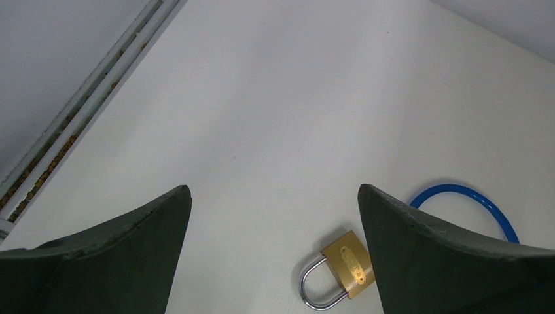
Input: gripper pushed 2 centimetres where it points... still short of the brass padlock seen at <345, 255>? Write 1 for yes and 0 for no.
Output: 1
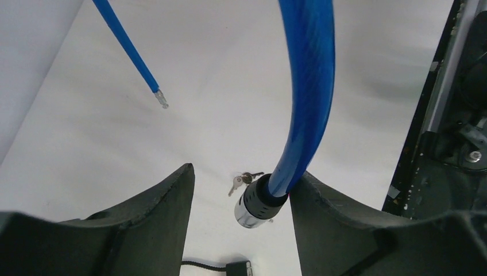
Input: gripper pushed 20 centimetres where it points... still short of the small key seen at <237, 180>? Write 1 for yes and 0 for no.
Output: 0
